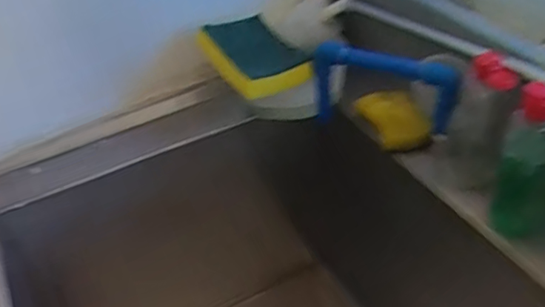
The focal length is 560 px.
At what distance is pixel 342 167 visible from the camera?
895 mm

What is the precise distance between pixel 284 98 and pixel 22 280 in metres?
0.436

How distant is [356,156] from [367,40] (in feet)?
0.591

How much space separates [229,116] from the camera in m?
0.764

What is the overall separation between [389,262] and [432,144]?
0.382 metres

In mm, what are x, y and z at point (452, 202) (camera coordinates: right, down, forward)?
(195, 53, 609)

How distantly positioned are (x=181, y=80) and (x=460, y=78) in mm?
395

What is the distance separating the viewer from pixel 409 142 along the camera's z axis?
0.683m

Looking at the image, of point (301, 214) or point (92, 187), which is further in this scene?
point (301, 214)

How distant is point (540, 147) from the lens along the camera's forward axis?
20.71 inches

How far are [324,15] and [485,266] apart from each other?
0.522m

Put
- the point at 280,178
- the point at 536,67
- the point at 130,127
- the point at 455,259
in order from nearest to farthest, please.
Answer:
the point at 536,67 < the point at 130,127 < the point at 280,178 < the point at 455,259

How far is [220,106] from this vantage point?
2.590 feet

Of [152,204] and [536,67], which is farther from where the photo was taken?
[152,204]

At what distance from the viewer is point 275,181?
88.1 cm

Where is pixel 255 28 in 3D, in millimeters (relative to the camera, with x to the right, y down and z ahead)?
(-24, -169, 764)

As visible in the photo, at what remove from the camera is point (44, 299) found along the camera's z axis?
0.814 metres

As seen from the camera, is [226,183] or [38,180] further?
[226,183]

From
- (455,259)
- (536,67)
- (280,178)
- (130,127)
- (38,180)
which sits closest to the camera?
(536,67)

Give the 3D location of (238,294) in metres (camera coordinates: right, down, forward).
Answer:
(-0.059, 0.248, 0.992)

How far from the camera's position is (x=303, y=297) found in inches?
40.31

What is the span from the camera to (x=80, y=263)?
80.7cm

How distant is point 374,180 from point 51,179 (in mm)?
495
